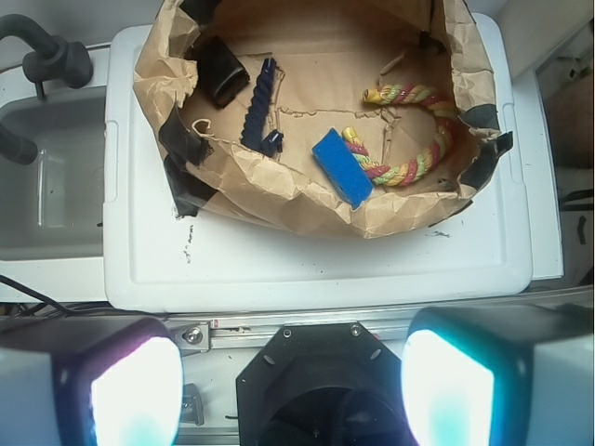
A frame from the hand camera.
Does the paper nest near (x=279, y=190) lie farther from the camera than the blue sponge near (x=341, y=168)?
no
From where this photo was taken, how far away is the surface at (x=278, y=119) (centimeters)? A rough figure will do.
30 centimeters
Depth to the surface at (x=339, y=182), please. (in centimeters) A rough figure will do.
28 centimeters
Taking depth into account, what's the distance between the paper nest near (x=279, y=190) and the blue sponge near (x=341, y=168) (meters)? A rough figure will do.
0.11 meters
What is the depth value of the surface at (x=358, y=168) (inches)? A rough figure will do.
11 inches
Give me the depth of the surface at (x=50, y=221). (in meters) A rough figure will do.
0.33 meters
